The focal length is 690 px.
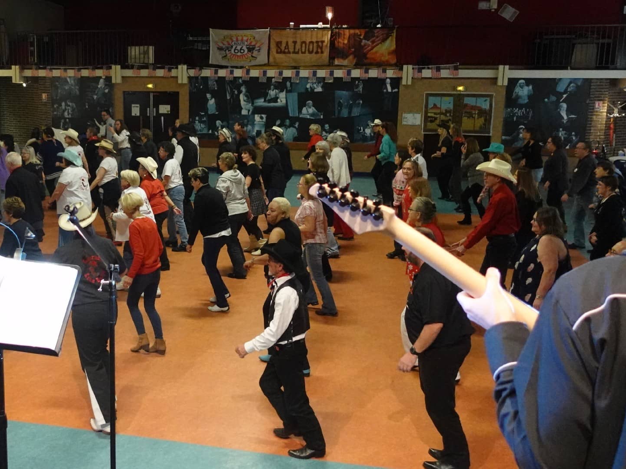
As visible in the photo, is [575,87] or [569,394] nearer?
[569,394]

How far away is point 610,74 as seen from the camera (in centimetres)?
1670

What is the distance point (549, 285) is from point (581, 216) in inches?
227

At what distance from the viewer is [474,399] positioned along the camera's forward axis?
18.7ft

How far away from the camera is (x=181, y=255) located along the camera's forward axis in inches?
399

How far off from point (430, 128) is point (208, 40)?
23.8ft

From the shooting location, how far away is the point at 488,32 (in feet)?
66.0

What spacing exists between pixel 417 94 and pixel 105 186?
10.5 meters

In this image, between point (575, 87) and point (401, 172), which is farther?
point (575, 87)

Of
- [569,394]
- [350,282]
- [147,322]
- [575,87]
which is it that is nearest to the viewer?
[569,394]

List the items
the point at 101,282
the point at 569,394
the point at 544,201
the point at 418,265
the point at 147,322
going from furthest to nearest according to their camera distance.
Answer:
the point at 544,201 > the point at 147,322 > the point at 418,265 > the point at 101,282 > the point at 569,394

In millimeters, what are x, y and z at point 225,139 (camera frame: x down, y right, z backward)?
(-1617, -1493, -11745)

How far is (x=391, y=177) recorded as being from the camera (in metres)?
12.0

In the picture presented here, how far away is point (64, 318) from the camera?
3500 millimetres

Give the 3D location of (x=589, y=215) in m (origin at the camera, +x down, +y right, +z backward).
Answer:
(-0.31, 4.48, -11.30)

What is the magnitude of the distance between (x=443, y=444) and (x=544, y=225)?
208cm

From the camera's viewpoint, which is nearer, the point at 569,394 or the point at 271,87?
the point at 569,394

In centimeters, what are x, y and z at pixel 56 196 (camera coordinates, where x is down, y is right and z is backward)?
(-50, -340, -910)

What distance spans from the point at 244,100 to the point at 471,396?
15035 mm

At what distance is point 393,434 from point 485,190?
5.27m

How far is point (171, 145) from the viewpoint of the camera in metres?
10.6

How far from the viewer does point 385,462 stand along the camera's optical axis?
15.2ft

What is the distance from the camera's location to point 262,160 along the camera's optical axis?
10.7m
